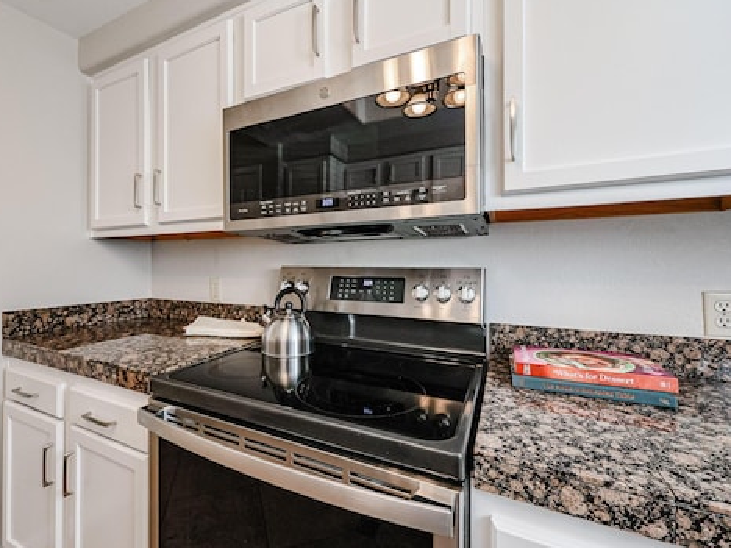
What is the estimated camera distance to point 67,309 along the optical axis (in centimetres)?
157

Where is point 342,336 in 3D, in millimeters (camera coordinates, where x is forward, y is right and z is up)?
(1377, -94, -227)

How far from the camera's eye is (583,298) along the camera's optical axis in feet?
3.82

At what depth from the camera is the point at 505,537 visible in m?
0.61

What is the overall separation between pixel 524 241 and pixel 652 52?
0.54 metres

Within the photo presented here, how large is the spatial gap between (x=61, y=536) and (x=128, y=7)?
77.0 inches

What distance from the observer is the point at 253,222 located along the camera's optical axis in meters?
1.16

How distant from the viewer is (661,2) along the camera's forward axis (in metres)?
0.81

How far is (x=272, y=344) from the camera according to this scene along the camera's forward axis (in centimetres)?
119

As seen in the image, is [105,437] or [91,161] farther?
[91,161]

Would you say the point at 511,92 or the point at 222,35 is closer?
the point at 511,92

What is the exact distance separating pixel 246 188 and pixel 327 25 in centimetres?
53

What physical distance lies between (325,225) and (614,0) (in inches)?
30.9

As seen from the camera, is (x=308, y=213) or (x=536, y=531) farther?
(x=308, y=213)

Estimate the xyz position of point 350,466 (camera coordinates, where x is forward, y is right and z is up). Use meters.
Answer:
(0.69, -0.03, -0.35)

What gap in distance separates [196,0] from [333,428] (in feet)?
4.92

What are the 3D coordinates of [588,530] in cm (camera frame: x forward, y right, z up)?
(59, 31, -37)

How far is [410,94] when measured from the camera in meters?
0.94

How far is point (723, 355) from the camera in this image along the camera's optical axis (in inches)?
41.0

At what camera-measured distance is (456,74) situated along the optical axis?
0.89 meters

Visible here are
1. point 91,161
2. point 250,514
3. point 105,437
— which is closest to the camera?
point 250,514

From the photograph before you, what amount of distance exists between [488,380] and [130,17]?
1889mm

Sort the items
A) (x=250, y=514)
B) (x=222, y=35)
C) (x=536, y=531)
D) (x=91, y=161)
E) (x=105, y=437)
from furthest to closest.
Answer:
1. (x=91, y=161)
2. (x=222, y=35)
3. (x=105, y=437)
4. (x=250, y=514)
5. (x=536, y=531)
